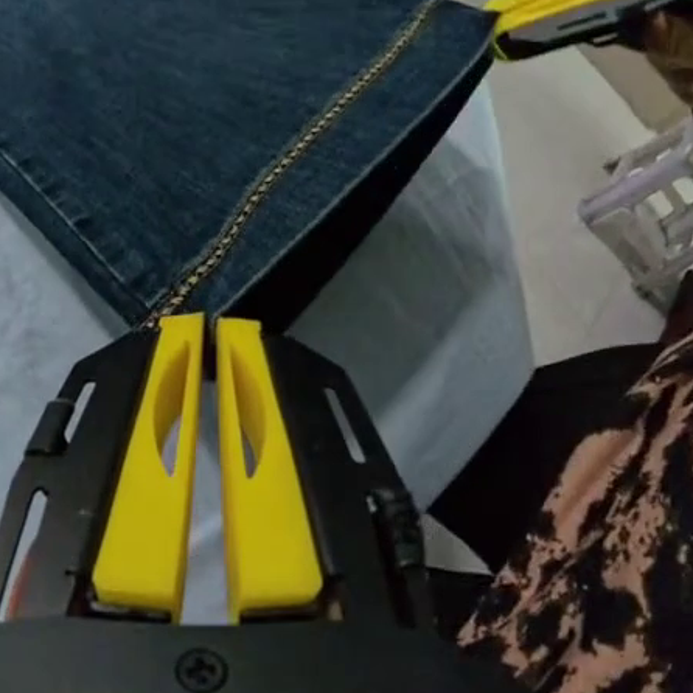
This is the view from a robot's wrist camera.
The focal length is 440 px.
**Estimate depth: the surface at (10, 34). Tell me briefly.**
About 28 cm.

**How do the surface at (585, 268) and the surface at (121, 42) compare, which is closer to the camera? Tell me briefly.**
That's the surface at (121, 42).

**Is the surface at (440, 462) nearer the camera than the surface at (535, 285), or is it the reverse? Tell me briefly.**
The closer one is the surface at (440, 462).

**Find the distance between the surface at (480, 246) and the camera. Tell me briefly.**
It's 39 cm away.

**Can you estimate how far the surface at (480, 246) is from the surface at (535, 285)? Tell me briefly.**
Close to 144 cm.

